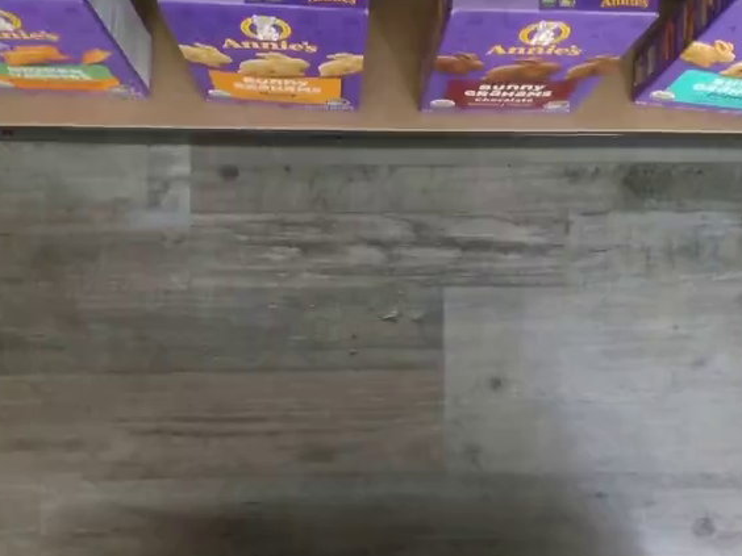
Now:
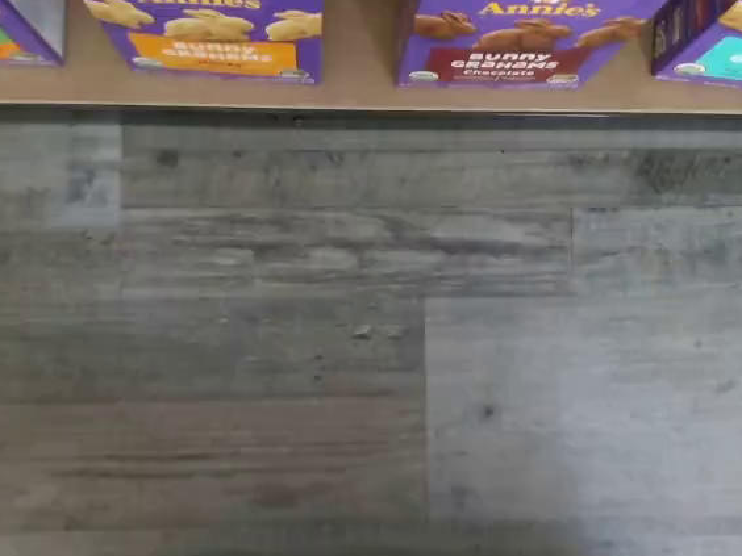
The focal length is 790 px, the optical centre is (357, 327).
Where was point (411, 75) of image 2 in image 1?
[432, 103]
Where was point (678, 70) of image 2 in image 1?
[652, 97]
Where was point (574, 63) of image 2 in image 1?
[565, 92]
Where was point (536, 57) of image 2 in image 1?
[533, 87]
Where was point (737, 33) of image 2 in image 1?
[695, 67]
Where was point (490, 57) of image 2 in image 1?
[496, 87]
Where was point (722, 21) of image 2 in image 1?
[683, 57]
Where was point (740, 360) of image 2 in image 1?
[711, 341]
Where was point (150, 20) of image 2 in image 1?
[229, 60]
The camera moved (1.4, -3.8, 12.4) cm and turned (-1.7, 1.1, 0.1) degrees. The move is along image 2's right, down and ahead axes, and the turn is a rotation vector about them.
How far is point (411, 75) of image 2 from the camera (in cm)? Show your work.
Same point in image 1: (432, 103)
Lens distortion: small
Without the rotation = (432, 103) rotated by (1.7, -1.1, -0.1) degrees = (417, 78)
Parallax in x = 417 - 411 = 6 px, too small to triangulate
Estimated depth: about 56.7 cm
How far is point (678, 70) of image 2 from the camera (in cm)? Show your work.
Same point in image 1: (652, 97)
Lens distortion: small
Without the rotation = (652, 97) rotated by (1.7, -1.1, -0.1) degrees = (637, 73)
Parallax in x = 637 - 678 = -41 px
Pixels from centre = 637 - 357 = 280 px
Depth = (focal length * move right - pixels from centre * move ahead) / parallax = (790 * 1.4 - 280 * 12.4) / (-41) = (1106 - 3472) / (-41) = -2366 / (-41) = 57.7 cm
